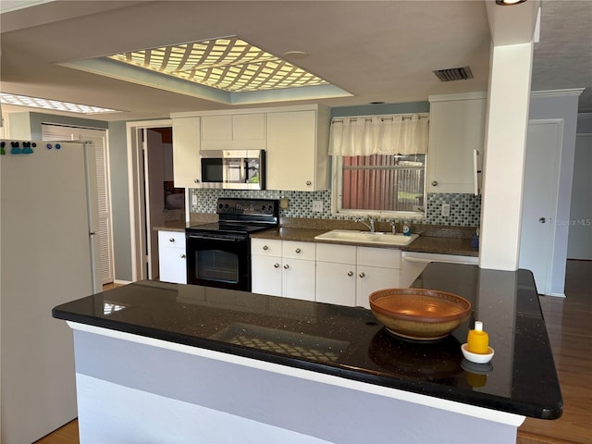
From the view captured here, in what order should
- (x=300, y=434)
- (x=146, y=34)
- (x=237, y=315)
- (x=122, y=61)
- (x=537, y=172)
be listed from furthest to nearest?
1. (x=537, y=172)
2. (x=122, y=61)
3. (x=146, y=34)
4. (x=237, y=315)
5. (x=300, y=434)

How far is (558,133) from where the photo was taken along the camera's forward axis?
4.29 metres

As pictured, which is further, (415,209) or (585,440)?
(415,209)

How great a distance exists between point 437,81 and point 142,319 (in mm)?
2525

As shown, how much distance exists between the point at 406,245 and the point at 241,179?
1.79m

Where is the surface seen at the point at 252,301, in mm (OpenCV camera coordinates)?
(-168, 309, 1644)

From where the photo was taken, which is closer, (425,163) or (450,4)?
(450,4)

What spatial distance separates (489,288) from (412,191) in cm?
220

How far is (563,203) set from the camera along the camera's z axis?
14.9 ft

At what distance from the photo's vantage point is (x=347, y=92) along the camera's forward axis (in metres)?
3.35

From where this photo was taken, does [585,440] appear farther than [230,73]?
No

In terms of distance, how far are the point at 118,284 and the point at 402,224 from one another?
12.1 feet

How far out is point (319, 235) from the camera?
397 cm

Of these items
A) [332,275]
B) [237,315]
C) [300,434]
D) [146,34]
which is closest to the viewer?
[300,434]

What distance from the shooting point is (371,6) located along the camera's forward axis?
163cm

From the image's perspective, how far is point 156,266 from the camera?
219 inches

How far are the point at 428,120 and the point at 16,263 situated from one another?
329 centimetres

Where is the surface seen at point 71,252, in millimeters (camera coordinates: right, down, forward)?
(-1391, 186, 2609)

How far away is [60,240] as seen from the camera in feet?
8.32

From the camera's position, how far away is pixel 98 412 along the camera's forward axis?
158cm

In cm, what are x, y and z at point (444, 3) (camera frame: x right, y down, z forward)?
(57, -84, 161)

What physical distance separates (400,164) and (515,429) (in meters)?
3.28

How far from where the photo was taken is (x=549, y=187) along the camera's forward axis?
441 cm
